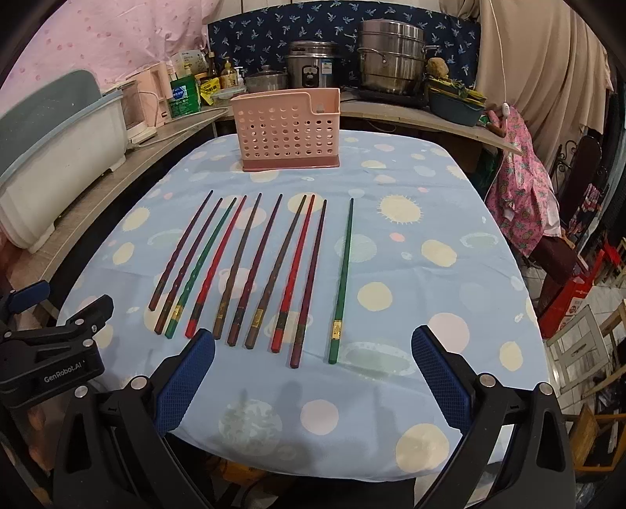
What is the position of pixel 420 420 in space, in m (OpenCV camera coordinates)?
(0.085, 0.127, 0.152)

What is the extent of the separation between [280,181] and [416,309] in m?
0.29

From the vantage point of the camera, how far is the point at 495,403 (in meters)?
0.05

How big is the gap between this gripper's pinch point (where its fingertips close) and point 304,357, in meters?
0.08

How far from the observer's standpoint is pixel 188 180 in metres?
0.43

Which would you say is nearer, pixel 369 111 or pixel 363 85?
pixel 369 111

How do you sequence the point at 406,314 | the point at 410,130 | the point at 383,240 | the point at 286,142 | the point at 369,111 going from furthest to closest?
the point at 410,130, the point at 369,111, the point at 286,142, the point at 383,240, the point at 406,314

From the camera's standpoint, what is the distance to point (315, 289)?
0.808ft

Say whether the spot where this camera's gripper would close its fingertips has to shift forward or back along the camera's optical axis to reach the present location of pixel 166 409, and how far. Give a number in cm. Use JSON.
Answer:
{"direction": "back", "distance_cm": 7.1}

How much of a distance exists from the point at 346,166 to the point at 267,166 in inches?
5.81

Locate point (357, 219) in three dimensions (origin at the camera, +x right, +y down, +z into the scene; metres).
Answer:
(0.057, -0.059, 0.318)

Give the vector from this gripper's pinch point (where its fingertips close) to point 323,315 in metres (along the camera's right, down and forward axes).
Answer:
(0.007, 0.013, 0.096)

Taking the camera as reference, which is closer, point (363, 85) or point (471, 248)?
point (471, 248)

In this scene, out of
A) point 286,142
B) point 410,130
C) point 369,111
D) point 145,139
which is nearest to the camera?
point 286,142

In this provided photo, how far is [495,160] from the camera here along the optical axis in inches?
28.07

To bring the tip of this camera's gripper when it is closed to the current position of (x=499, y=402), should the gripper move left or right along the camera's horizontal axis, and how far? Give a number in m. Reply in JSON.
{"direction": "right", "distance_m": 0.057}

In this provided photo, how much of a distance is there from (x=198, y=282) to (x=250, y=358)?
0.381ft

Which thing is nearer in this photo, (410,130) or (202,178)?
(202,178)

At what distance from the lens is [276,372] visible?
189 mm

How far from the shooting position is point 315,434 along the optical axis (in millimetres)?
153

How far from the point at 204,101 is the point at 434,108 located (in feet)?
3.32

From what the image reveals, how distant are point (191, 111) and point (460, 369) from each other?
102.7cm

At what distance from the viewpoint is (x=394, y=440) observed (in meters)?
0.14

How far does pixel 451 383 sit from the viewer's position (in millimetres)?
68

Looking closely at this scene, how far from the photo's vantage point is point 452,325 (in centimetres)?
20.7

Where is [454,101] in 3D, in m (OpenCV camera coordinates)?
(0.482, -0.555, 0.593)

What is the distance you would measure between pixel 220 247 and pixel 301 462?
9.94 inches
